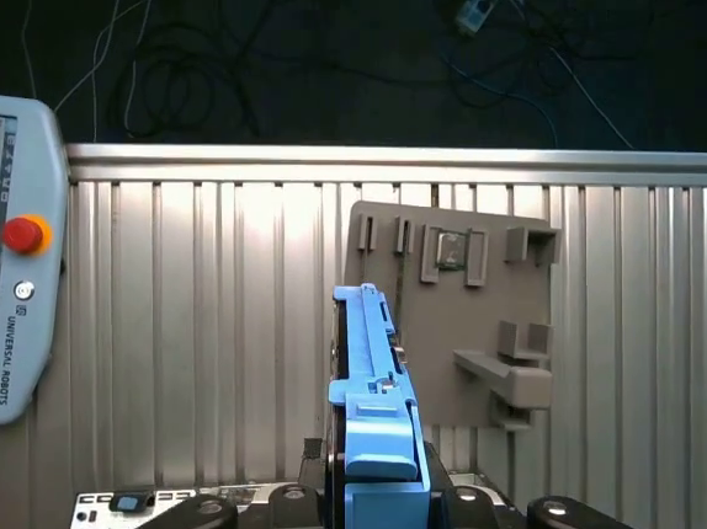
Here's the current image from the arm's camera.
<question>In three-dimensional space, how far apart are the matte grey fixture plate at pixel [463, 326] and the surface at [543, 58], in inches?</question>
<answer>~48.5in</answer>
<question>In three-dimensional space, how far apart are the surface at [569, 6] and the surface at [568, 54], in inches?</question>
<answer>~5.5in</answer>
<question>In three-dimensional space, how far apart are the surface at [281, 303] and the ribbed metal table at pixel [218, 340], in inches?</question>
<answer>~2.8in</answer>
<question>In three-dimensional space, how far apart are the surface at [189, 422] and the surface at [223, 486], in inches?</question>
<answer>~2.8in</answer>
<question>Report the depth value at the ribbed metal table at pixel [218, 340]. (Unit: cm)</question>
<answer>~48.0cm</answer>
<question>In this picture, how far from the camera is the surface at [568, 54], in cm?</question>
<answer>~144.4cm</answer>
